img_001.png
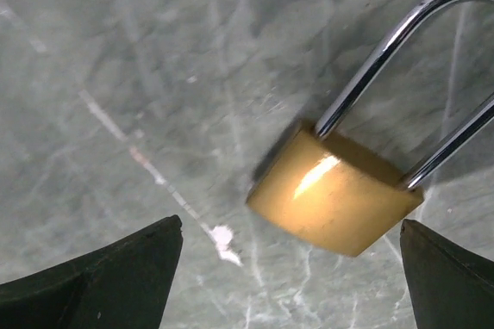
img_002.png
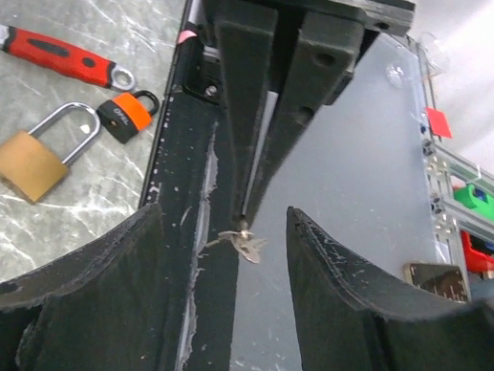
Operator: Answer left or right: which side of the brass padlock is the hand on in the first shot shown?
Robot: Left
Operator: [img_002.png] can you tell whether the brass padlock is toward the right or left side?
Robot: Left
